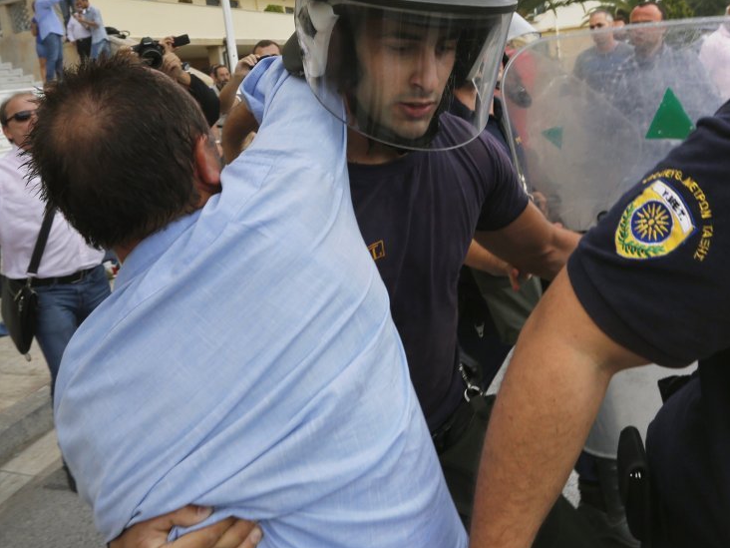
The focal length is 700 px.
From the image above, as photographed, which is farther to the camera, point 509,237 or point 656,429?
point 509,237

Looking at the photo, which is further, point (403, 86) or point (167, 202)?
point (403, 86)

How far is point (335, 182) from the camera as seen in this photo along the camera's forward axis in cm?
114

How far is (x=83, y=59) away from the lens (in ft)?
4.07

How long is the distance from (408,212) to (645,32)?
78 centimetres

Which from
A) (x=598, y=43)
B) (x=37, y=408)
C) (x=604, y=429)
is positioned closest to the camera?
(x=598, y=43)

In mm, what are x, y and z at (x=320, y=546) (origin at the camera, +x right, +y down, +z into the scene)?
(-61, 375, 965)

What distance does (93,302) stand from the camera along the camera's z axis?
3.61 metres

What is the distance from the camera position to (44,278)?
3427 mm

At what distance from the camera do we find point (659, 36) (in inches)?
66.5

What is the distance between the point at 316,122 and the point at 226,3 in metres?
13.4

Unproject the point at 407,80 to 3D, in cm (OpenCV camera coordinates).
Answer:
(9, -39, 141)

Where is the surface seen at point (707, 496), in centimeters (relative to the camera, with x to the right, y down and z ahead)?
(49, 32, 98)

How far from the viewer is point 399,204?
5.05ft

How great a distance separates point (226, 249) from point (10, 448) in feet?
12.0

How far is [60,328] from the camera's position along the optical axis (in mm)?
3428

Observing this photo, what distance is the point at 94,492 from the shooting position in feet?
3.29

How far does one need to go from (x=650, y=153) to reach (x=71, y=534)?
283 centimetres

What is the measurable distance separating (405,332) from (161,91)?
2.51 feet

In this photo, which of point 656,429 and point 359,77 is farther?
point 359,77

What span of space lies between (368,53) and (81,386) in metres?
0.83

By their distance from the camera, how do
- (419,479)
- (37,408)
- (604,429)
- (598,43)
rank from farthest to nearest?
(37,408) > (604,429) > (598,43) > (419,479)

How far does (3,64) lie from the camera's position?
16.8 meters
